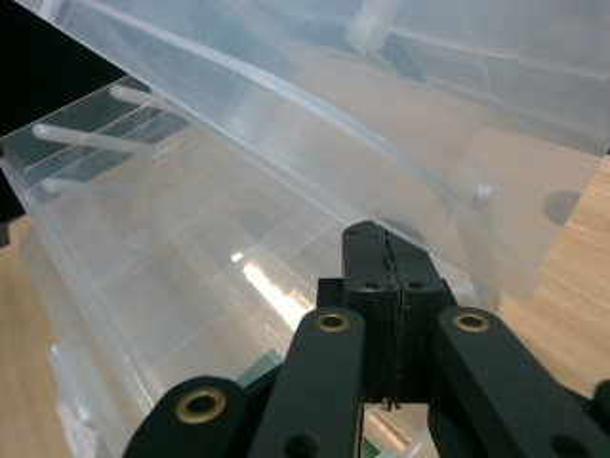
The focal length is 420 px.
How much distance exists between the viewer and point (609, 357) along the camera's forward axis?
0.268 meters

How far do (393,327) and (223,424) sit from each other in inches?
1.56

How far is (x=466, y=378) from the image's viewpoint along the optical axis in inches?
2.36

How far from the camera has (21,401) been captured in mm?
355

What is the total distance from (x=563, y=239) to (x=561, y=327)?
0.088m

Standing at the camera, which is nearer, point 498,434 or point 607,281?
point 498,434

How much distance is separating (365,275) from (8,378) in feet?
1.331

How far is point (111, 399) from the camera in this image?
0.244m

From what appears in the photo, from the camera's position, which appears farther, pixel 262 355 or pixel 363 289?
pixel 262 355

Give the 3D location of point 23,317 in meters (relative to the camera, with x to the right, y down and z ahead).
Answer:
(-0.267, 0.085, 0.420)

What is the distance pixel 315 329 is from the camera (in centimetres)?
7.1

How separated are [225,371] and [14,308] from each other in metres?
0.300

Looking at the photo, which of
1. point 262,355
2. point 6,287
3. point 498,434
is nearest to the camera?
point 498,434

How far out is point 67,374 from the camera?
0.247 metres

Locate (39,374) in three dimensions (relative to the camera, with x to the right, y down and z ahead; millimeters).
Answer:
(-223, 123, 370)

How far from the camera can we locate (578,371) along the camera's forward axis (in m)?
0.268

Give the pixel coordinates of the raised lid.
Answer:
[340,86]

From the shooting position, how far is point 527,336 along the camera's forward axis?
0.292m
